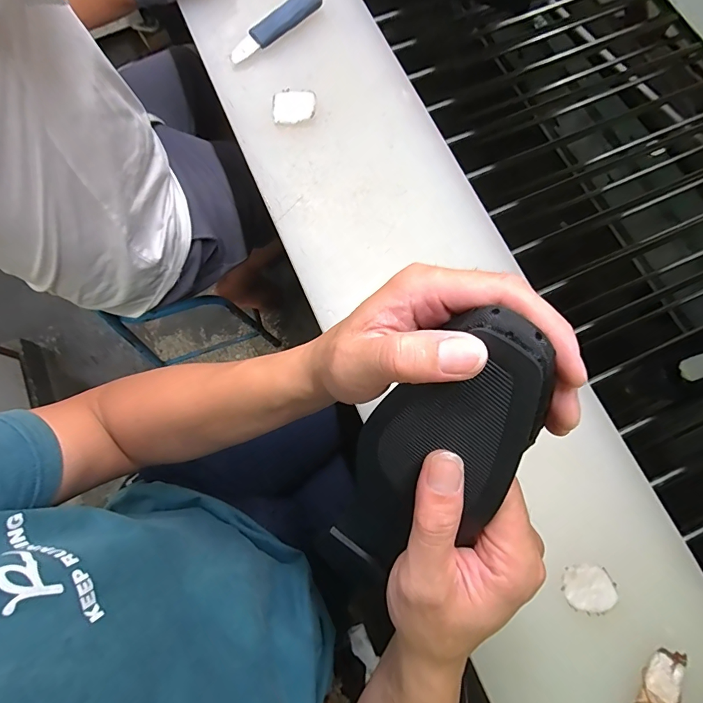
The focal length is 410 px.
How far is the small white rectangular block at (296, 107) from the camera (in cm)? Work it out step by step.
Edges: (272, 107), (315, 107)
Real size: about 5.6 cm
Size in the image = 315 - 272 = 43 px
Depth = focal length * real size / size in the image = 410 * 5.6 / 43 = 53.4 cm
